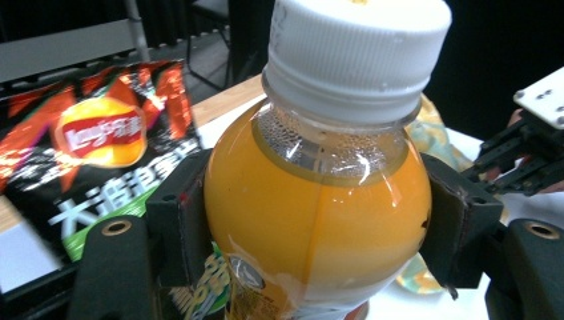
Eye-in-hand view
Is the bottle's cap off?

No, the white cap is on the bottle.

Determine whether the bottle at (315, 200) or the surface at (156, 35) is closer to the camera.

bottle at (315, 200)

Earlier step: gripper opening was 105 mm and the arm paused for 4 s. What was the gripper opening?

105 mm

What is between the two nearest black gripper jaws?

A bottle of orange liquid is between the jaws.

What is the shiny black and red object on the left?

It is a snack bag with a logo on it.

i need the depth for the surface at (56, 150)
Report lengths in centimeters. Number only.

18.0

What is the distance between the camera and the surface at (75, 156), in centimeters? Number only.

18.4

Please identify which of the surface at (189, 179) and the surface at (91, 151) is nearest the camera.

surface at (189, 179)

